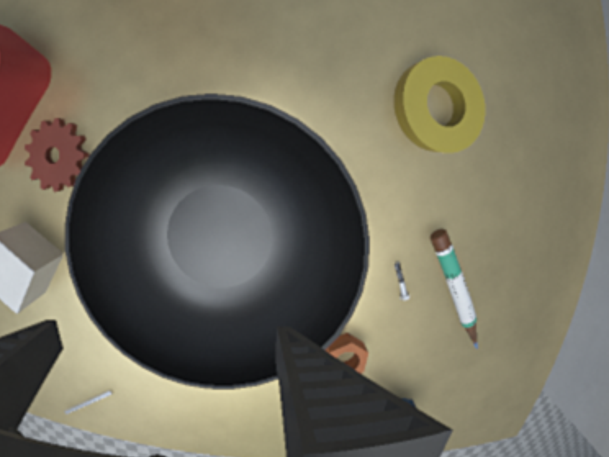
Where along the depth axis is the bolt at x=401, y=282, counting from the camera?
[A] 10 inches [B] 5 inches [C] 2 inches [D] 3 inches
A
Where along the depth axis is the bowl at x=215, y=239, counting from the camera?
[A] 19 inches [B] 10 inches
B
Where along the depth axis is the block at x=20, y=266, counting from the camera?
[A] 7 inches [B] 15 inches [C] 31 inches
A
Where along the depth axis is the nut at x=351, y=344, counting from the camera?
[A] 41 inches [B] 10 inches [C] 21 inches [D] 82 inches
B
